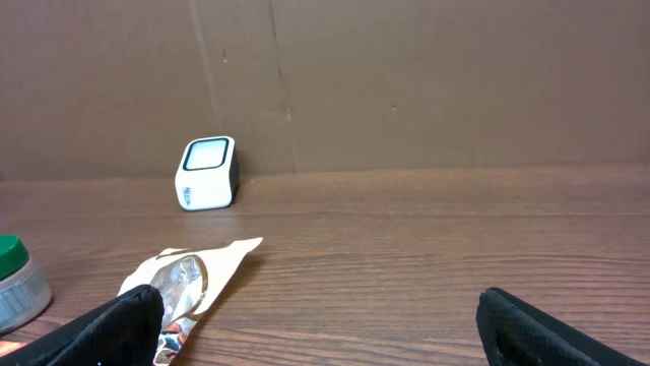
Given the packet near (x=188, y=273) and the jar, the closer one to the gripper is the packet.
